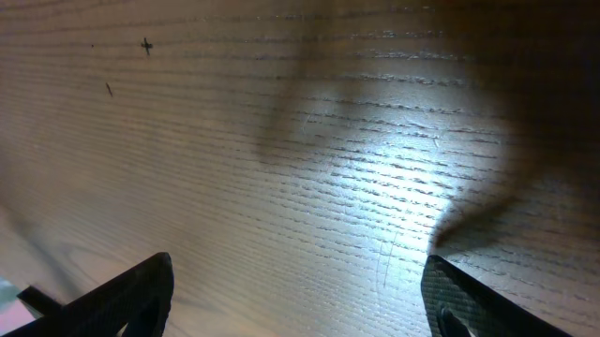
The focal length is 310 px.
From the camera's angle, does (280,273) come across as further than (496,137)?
Yes

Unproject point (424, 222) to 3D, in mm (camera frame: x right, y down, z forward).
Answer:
(39, 17, 94)

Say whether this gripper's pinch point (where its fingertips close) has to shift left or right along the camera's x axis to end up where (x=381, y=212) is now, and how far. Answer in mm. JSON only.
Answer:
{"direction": "right", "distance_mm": 28}

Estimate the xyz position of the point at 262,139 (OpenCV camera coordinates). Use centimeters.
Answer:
(-1.2, -1.0, 10.8)

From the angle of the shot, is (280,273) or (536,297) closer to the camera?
(536,297)

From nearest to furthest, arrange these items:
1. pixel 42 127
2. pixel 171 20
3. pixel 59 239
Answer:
pixel 171 20
pixel 42 127
pixel 59 239

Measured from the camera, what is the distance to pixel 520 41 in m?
0.062

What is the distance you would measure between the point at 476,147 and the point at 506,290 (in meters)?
0.050

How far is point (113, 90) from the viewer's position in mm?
133

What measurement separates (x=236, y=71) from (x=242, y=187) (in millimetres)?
48

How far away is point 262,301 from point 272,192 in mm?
79

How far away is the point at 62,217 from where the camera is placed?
248mm

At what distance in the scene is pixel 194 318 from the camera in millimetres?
224

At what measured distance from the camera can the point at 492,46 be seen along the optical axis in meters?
0.065

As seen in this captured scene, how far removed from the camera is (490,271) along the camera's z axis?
0.092 meters

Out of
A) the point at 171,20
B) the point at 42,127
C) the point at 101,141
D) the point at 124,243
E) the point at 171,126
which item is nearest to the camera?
the point at 171,20

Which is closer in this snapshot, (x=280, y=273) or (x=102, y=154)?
(x=280, y=273)

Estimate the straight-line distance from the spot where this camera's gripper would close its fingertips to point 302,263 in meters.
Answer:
0.038

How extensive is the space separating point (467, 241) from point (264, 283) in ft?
0.326

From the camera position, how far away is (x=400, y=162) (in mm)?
88

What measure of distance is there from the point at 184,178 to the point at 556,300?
142 mm

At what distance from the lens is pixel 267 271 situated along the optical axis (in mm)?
148

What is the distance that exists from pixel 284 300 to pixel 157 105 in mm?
110

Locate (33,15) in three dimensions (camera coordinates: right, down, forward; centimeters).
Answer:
(-11.6, -6.7, 13.3)

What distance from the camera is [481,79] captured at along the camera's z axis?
0.225 feet

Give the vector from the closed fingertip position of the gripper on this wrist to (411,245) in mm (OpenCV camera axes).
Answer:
(38, -9, 6)

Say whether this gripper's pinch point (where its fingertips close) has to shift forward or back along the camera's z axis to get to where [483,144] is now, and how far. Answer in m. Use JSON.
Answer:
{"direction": "back", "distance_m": 0.020}
